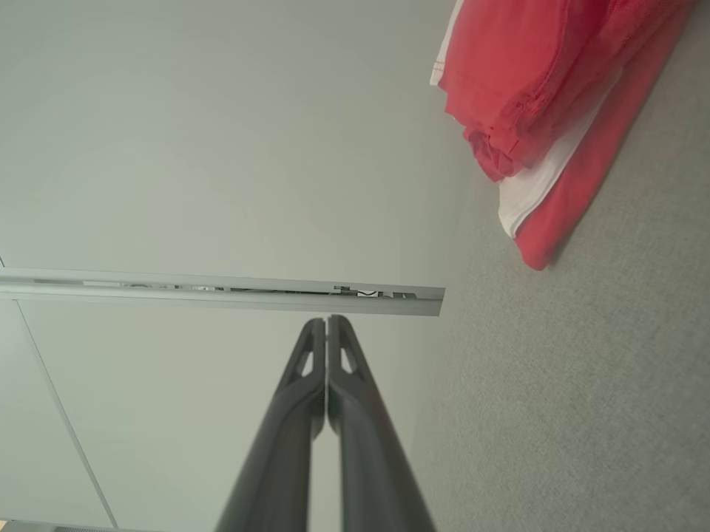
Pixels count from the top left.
Operator: Point to any garment, then give the depth in cm.
Robot: (517, 82), 20 cm
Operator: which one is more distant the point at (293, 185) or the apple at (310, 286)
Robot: No apple in view, so I can't say.
